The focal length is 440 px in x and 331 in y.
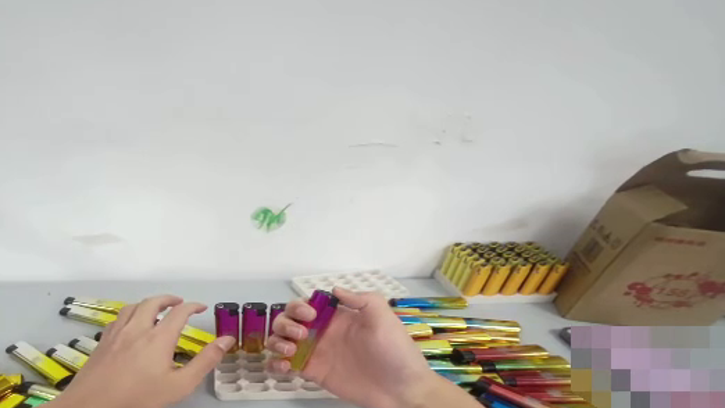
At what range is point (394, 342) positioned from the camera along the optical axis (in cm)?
27.1

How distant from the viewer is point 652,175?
1.772ft

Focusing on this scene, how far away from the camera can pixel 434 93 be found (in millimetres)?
510

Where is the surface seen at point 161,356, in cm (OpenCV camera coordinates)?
(-13.0, 13.1, 25.6)

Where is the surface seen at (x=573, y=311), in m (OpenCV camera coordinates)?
(0.221, 0.157, 0.532)

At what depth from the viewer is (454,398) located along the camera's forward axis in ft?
0.863

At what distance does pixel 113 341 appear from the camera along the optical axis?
25.8 cm

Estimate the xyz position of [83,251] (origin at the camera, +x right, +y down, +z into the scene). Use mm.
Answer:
(-311, 61, 446)

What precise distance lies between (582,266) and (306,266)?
0.291 m

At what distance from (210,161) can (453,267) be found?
31.9 centimetres

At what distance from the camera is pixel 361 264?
564 mm

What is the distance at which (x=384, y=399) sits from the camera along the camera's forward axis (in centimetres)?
26.9

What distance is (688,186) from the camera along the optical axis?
537 mm

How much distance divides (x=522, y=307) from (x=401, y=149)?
265 millimetres

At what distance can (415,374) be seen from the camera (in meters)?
0.264
